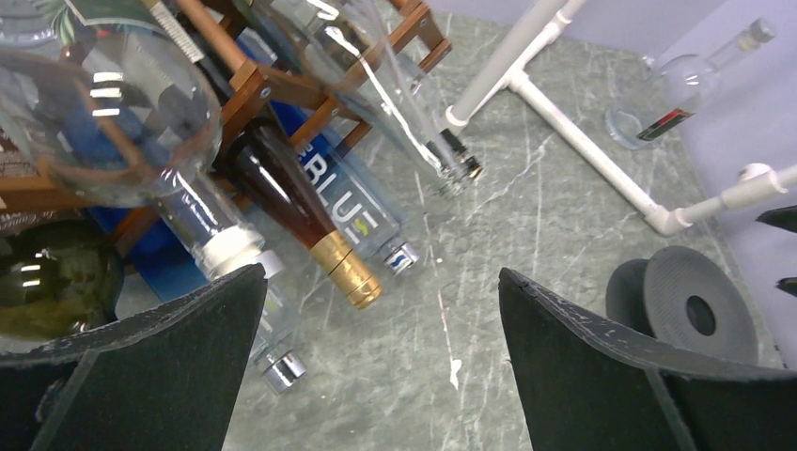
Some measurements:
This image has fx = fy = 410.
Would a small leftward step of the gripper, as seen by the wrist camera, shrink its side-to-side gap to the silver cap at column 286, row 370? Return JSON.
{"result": "yes"}
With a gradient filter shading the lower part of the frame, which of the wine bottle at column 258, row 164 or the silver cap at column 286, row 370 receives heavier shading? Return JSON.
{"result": "the silver cap"}
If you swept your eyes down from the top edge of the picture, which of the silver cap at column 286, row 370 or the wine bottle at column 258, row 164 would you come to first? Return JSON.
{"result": "the wine bottle"}
